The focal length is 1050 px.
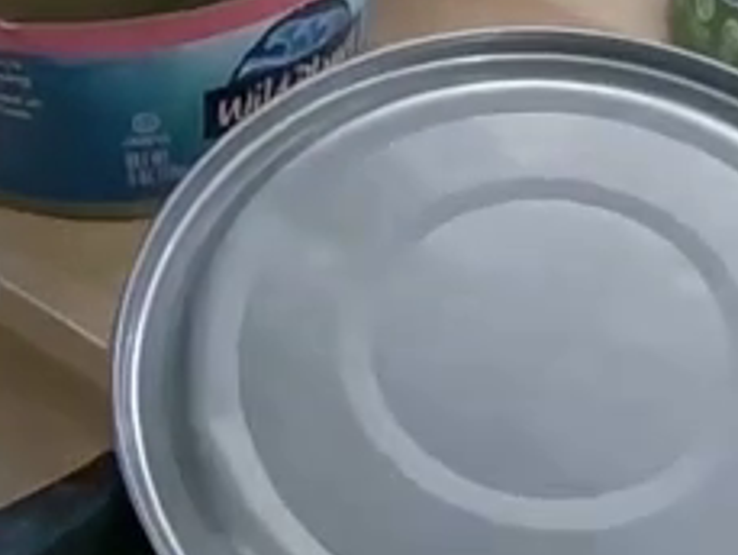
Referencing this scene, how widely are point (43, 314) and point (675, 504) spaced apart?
0.097 metres

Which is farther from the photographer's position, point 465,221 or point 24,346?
point 24,346

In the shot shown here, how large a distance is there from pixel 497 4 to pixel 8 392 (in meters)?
0.116

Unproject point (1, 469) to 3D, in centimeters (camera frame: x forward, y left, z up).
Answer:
(18.7, 6.4, -3.4)

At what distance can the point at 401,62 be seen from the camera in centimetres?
11.3

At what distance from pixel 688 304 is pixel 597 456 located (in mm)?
18

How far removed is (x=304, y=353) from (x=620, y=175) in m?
0.037

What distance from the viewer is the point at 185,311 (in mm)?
101

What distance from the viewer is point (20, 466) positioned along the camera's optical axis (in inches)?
7.39

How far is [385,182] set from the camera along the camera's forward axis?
107 mm

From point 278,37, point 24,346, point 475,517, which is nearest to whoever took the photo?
point 475,517

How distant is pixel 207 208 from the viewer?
4.21 inches

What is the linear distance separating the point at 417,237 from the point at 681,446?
1.28 inches

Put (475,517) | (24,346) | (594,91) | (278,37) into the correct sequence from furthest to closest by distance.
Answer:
(24,346) → (278,37) → (594,91) → (475,517)

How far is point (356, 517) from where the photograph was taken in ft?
0.294

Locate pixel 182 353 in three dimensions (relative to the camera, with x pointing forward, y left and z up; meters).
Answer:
(0.099, 0.017, -0.007)

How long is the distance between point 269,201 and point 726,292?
46 mm

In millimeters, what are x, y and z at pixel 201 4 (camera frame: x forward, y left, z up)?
(135, 21, 34)

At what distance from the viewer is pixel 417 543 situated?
0.088m

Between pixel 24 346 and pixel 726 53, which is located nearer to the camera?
pixel 726 53

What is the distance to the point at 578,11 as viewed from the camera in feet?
0.645

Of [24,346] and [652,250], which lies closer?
[652,250]

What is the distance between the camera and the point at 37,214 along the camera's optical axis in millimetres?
161
